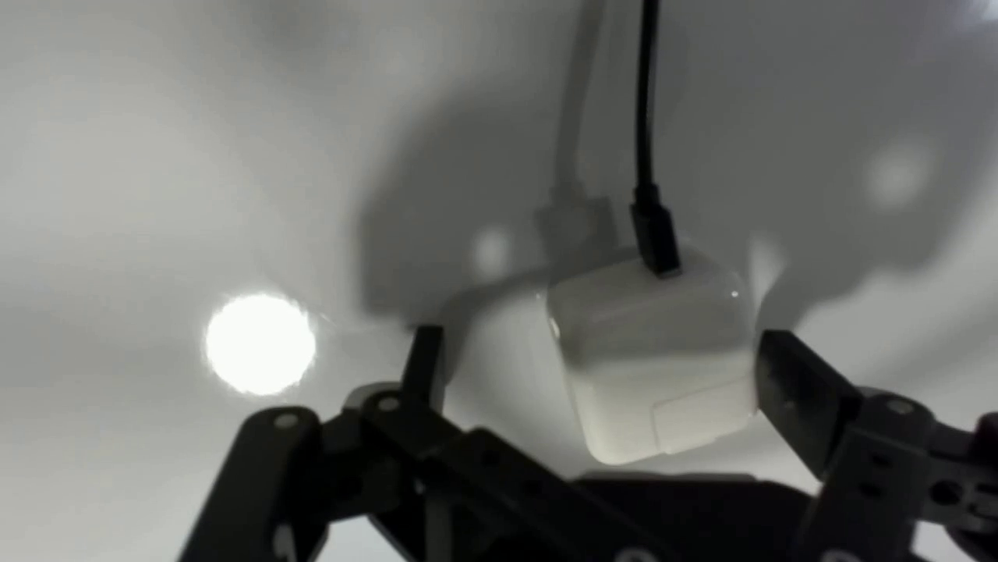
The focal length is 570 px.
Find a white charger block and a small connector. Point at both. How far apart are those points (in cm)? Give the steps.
White charger block: at (652, 334), depth ≈ 13.4 cm
Small connector: at (649, 215), depth ≈ 13.0 cm
Difference across the image ≈ 2.7 cm
Depth difference = 13.4 − 13.0 = 0.4 cm
Total distance = √(difference across the image² + depth difference²) = √(2.7² + 0.4²) = 2.7 cm
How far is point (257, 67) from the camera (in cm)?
12.7
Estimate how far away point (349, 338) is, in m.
0.16
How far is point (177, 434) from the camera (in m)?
0.16
